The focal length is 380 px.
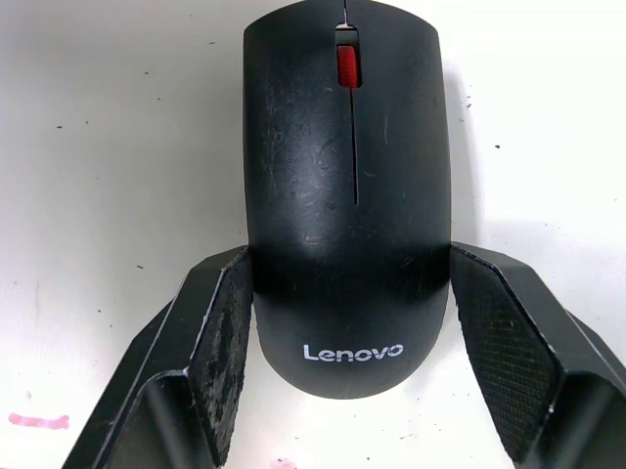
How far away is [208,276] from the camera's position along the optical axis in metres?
0.078

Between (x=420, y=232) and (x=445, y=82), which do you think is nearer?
(x=420, y=232)

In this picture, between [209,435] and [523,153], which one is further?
[523,153]

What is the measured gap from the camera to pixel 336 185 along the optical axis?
0.311 feet

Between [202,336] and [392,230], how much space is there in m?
0.053

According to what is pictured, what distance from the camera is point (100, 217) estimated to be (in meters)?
0.126

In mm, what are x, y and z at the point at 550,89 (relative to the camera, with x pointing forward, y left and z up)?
(125, -79, 47)

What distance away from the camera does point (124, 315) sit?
0.425ft

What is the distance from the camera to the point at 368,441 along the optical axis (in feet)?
0.431

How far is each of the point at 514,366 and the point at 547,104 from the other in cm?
9.7

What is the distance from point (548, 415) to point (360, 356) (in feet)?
0.143

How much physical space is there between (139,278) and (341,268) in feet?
0.242

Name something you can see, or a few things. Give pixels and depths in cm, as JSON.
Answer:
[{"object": "cover", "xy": [344, 294], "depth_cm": 9.3}, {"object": "mouse", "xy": [347, 187], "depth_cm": 9.5}, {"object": "red wheel", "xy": [347, 66], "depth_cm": 9.6}]

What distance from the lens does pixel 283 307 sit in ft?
0.324

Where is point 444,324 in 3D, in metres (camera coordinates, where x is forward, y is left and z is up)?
(0.126, -0.044, -0.031)

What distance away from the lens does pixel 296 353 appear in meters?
0.099

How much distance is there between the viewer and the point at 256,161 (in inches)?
4.12

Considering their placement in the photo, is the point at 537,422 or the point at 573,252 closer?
the point at 537,422
